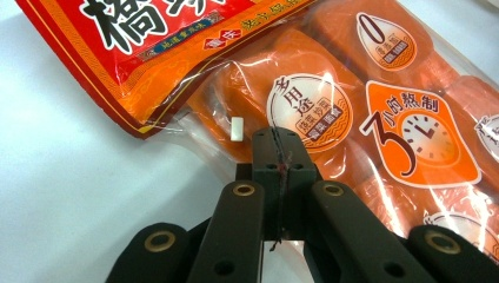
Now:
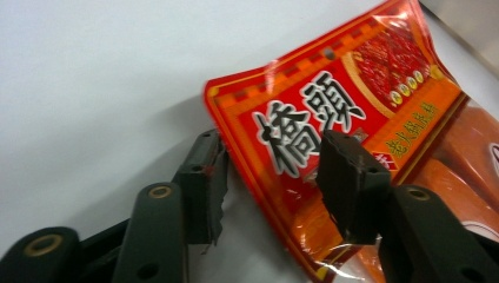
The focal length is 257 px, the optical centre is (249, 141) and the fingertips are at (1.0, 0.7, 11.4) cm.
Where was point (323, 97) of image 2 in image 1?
out of view
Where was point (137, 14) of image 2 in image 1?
out of view
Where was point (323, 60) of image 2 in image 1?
out of view
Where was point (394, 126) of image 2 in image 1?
[259, 9]
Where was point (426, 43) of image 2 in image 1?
out of view
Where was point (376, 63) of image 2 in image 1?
out of view
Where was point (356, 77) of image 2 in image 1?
out of view
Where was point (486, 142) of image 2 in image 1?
[355, 11]
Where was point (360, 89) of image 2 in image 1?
out of view
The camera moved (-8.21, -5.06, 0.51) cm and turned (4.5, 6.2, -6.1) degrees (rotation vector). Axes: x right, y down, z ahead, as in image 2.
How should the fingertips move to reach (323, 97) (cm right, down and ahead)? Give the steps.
Same point in image 1: out of view, so can't triangulate
Depth ≈ 13.0 cm
Right of the camera = (x − centre x) × depth ÷ focal length = (323 − 249) × 13.0 ÷ 257 = 3.7 cm
Down from the camera = (y − centre y) × depth ÷ focal length = (97 − 141) × 13.0 ÷ 257 = -2.2 cm
Offset = (right, down, depth) − fingertips = (3.7, -2.2, 13.0) − (1.0, 0.7, 11.4) = (2.7, -2.9, 1.6) cm
Would closing now pinch that exact spot? no
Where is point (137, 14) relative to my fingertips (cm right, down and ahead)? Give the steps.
Same point in image 1: out of view, so can't triangulate
Depth ≈ 13.3 cm
Right of the camera ≈ -5.9 cm
Down from the camera ≈ -6.7 cm
Offset = (right, down, depth) − fingertips = (-5.9, -6.7, 13.3) − (1.0, 0.7, 11.4) = (-6.9, -7.4, 1.9) cm
Would closing now pinch that exact spot? no
